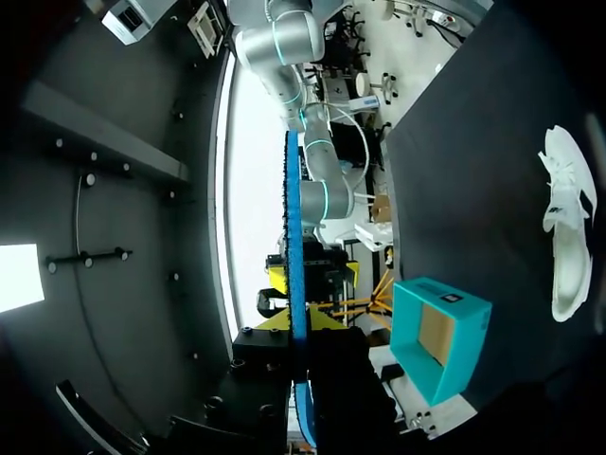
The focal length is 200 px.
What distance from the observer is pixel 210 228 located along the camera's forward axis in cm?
285.7

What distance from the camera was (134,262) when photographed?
5.930ft

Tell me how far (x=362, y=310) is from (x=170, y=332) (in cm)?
286.8

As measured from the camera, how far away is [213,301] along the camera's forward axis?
2869 mm

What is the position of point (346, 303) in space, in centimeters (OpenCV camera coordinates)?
(56.3, 89.8, 236.6)

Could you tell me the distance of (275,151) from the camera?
3175 mm

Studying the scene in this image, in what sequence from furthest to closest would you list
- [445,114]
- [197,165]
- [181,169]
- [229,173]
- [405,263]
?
[229,173]
[197,165]
[181,169]
[405,263]
[445,114]

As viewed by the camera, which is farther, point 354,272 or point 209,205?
point 209,205

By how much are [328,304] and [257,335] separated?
2.524 m

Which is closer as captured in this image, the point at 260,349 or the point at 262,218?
the point at 260,349

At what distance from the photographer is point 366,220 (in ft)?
10.413

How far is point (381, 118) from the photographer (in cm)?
235.2

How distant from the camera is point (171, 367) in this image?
1.978 m

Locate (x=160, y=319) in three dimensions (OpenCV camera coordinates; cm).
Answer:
(-196.8, 122.3, 208.9)

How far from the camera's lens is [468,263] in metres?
0.407

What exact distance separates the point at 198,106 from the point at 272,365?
415.1 centimetres

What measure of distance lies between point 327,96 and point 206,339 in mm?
4566
